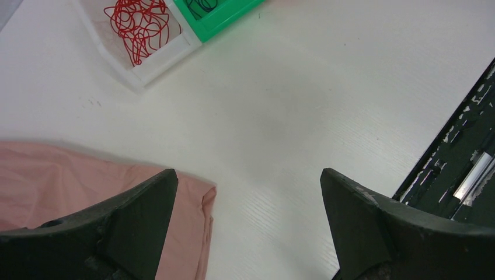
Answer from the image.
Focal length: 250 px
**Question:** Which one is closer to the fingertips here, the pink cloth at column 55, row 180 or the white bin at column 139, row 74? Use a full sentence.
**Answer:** Comparing the pink cloth at column 55, row 180 with the white bin at column 139, row 74, the fingertips are nearer to the white bin.

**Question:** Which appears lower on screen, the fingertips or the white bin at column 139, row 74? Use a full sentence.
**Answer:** In the camera image, the fingertips appear lower than the white bin at column 139, row 74.

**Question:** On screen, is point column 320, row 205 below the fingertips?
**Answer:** Yes.

